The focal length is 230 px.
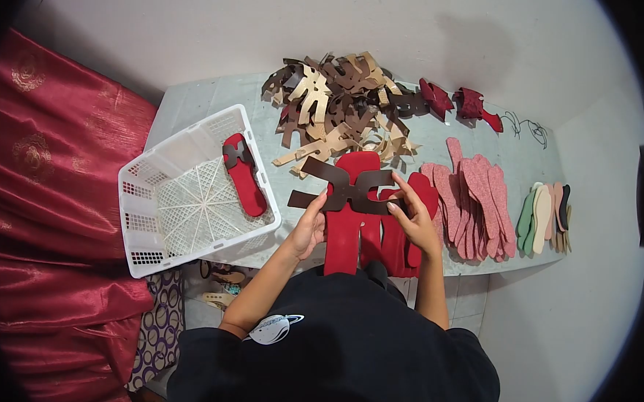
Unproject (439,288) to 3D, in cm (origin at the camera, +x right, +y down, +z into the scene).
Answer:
(21.2, 15.7, 34.1)

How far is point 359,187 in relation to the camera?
0.347m

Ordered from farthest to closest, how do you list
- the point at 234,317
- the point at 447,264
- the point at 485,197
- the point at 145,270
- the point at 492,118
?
the point at 492,118
the point at 447,264
the point at 485,197
the point at 145,270
the point at 234,317

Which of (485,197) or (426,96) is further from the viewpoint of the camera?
(426,96)

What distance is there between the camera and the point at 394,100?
636 mm

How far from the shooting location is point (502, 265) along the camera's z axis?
592 mm

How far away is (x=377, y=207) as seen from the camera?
363 mm

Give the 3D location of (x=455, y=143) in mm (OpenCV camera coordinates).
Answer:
(467, -197, 670)

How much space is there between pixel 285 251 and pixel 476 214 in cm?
58.4

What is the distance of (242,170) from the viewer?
23.64 inches

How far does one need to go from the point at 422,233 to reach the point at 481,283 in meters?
1.428

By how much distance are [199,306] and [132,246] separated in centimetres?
96.7

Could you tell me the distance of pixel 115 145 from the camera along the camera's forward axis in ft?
1.915

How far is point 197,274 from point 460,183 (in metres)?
1.534

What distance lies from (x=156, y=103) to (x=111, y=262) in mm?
816

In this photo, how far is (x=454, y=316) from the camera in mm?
1218

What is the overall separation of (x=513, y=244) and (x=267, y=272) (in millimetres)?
775

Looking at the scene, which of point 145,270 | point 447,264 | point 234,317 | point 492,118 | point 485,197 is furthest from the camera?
point 492,118

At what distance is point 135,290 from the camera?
66.2 centimetres

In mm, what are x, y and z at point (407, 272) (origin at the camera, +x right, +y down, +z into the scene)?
(237, 196, 569)

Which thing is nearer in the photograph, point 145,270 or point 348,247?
point 348,247

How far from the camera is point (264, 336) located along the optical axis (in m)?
0.205

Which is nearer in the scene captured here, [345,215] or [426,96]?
[345,215]
